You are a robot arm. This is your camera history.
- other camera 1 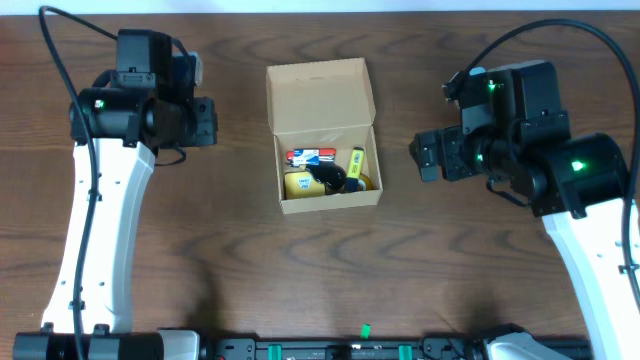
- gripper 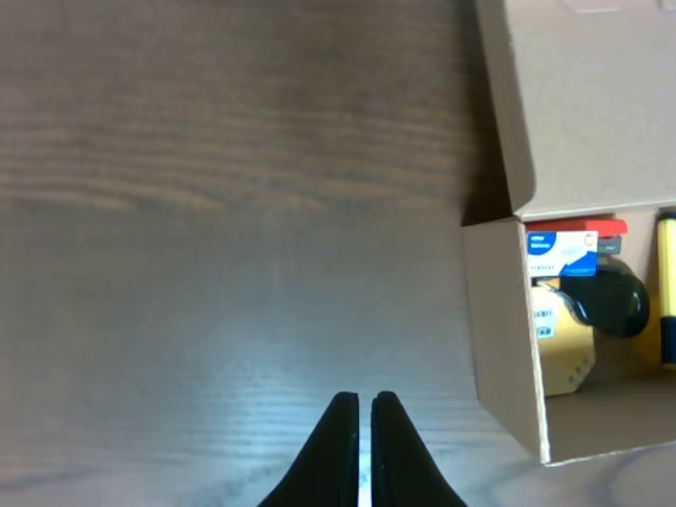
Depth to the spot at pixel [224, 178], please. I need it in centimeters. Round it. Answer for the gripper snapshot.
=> 32 cm
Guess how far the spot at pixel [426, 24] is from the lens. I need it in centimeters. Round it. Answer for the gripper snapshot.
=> 33 cm
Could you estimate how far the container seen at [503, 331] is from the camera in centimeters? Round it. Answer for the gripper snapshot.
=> 27 cm
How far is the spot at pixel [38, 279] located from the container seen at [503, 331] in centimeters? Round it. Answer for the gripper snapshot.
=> 31 cm
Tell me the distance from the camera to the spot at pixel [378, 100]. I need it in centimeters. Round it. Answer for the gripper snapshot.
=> 33 cm
